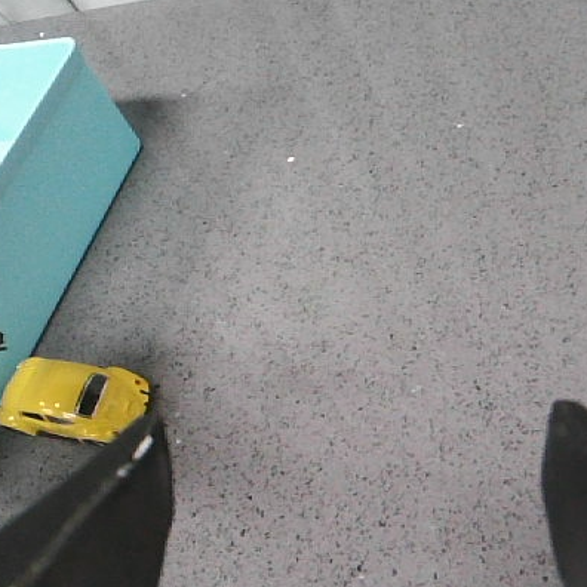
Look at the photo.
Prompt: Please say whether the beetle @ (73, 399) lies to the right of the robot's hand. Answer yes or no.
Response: no

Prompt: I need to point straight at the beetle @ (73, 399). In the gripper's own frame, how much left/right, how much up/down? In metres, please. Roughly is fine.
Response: 0.17 left; 0.15 down

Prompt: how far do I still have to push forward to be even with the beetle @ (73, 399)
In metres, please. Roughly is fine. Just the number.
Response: 0.28

